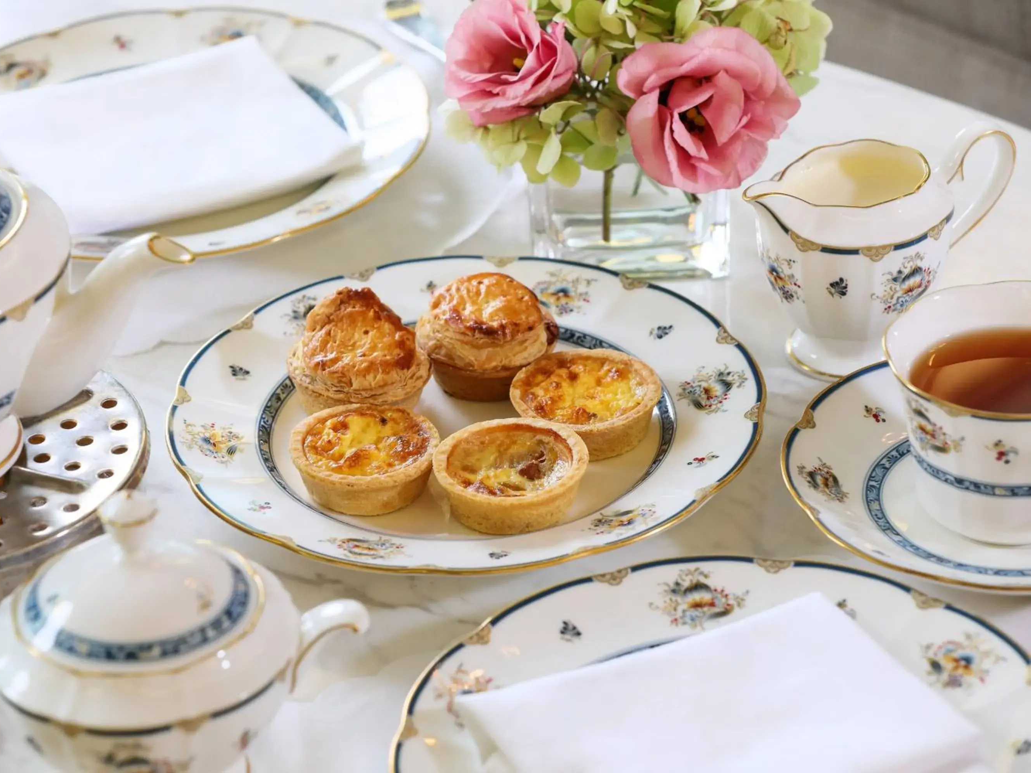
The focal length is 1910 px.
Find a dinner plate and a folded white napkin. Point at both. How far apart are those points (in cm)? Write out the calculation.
Dinner plate: at (421, 533), depth ≈ 81.0 cm
Folded white napkin: at (161, 138), depth ≈ 106.9 cm
Difference in the image plane ≈ 25.0 cm
Depth difference = 106.9 - 81.0 = 25.9 cm
Straight-line distance = √(difference in the image plane² + depth difference²) = √(25.0² + 25.9²) = 36.0 cm
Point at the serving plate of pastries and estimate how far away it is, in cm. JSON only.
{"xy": [464, 414], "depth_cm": 89.6}
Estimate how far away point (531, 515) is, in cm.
79.1
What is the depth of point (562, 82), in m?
0.87
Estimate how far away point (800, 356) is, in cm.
90.4
